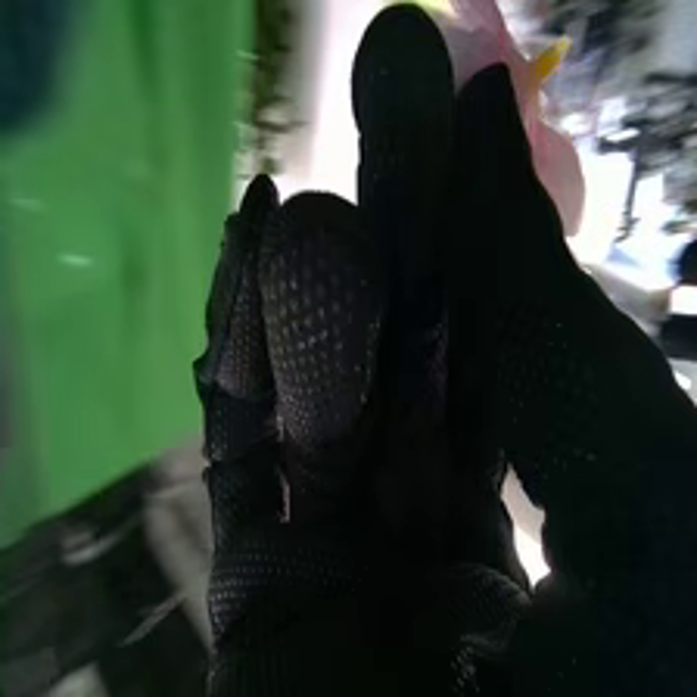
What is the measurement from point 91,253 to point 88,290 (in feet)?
0.23

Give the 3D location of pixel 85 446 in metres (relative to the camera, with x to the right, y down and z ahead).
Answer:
(-0.896, 0.190, 1.172)

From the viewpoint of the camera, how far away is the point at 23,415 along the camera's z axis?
100.5 cm

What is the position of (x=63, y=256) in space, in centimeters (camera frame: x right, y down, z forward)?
(-83.1, -14.5, 100.5)

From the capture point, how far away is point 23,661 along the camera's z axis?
1791mm

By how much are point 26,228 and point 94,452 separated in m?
0.48

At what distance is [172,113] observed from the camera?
1125 mm

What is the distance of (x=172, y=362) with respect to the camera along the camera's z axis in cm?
137.6

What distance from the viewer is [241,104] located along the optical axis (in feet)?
4.20

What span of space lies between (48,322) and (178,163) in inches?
18.17

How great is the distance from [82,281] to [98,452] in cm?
35.9

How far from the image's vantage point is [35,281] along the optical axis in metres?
0.96

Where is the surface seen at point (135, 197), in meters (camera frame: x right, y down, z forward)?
(-0.693, -0.268, 1.117)

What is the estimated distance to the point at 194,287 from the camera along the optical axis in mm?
1359

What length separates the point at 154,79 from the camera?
1053 millimetres

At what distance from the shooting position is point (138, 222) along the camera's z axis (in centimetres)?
114.7

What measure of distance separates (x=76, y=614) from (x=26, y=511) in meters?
1.31
